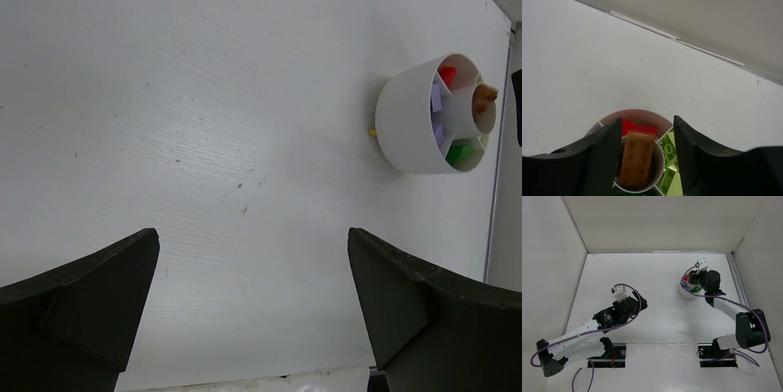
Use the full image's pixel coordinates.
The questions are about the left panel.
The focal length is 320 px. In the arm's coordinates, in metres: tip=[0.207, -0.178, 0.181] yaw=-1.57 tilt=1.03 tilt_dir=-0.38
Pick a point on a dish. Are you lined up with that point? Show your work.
Dish: at (403, 114)
Where the gripper would land if it went straight down: (158, 222)
Gap right in the image: about 0.272 m
Gap up in the image: about 0.125 m
Image right, in the arm's axes = (cos(yaw), sin(yaw)) = (cos(-1.57), sin(-1.57)) = (0.001, -1.000)
Image up, in the arm's axes = (-sin(yaw), cos(yaw)) = (1.000, 0.001)
Move = gap right * image right + gap up * image up = 0.272 * (0.001, -1.000) + 0.125 * (1.000, 0.001) = (0.125, -0.272) m
New position = tip + move = (0.207, -0.178) + (0.125, -0.272) = (0.332, -0.450) m
Distance to move = sqrt(0.125^2 + (-0.272)^2) = 0.299 m
Lined up (within 0.02 m)? 0.299 >= 0.02, so no
